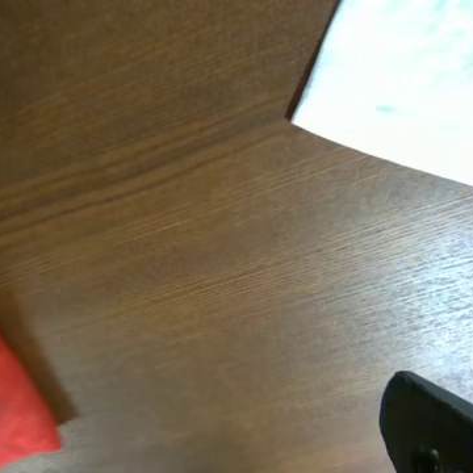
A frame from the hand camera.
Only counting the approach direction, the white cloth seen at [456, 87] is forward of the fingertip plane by 0.171 m.
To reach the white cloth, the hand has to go right.
